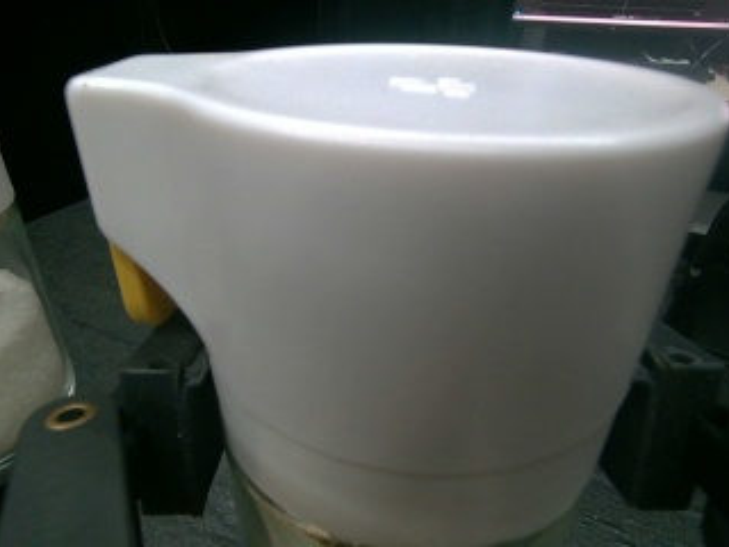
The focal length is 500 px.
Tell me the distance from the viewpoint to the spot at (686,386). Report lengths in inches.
2.7 in.

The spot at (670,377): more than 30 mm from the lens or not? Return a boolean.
True

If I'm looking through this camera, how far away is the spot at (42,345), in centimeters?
14.3 cm.

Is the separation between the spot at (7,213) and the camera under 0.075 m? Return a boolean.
False

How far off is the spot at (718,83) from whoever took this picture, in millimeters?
1249 mm.

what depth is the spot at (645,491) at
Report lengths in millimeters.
72 mm.

